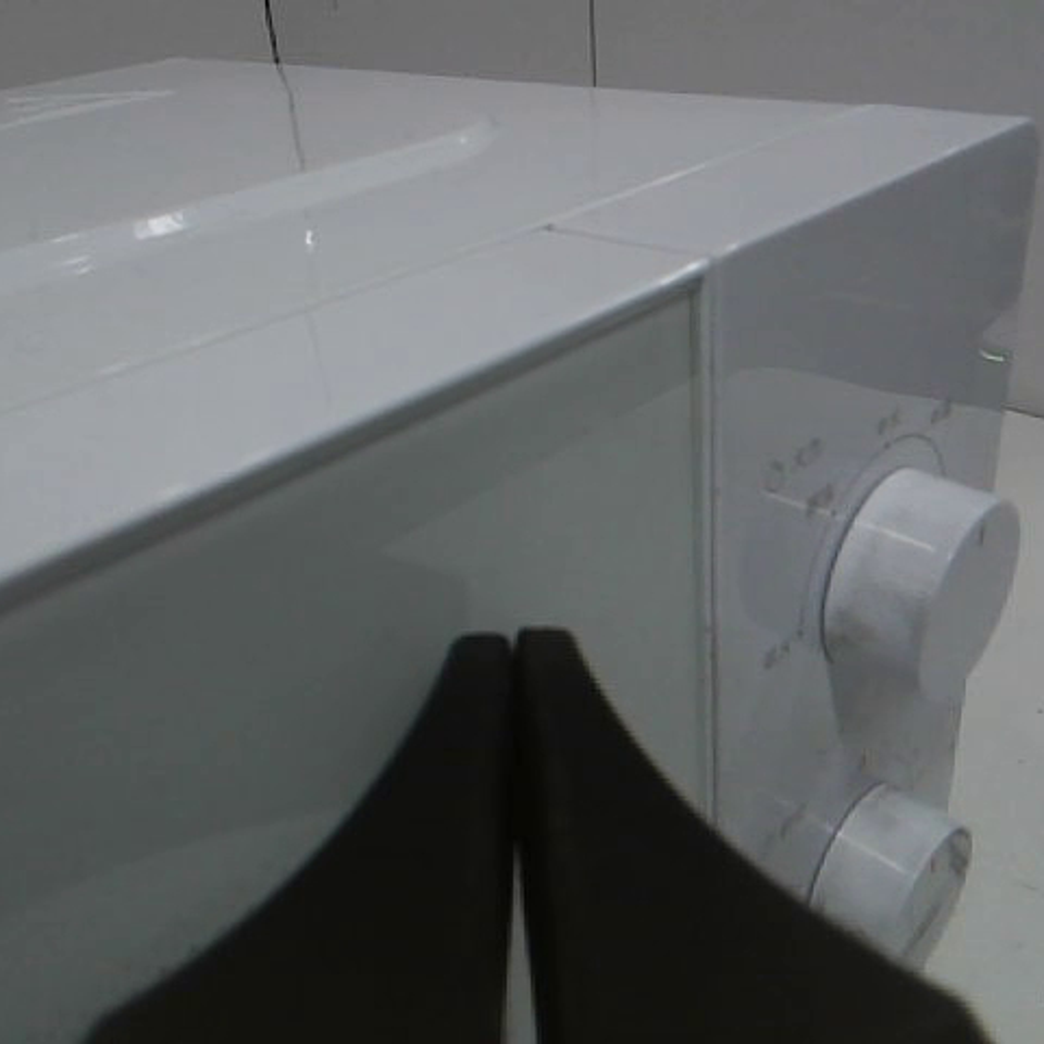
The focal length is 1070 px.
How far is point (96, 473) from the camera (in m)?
0.09
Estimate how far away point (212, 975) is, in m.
0.06
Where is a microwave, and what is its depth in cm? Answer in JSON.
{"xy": [244, 381], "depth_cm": 10.7}
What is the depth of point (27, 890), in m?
0.09
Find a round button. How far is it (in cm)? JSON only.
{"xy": [927, 555], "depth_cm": 16.6}
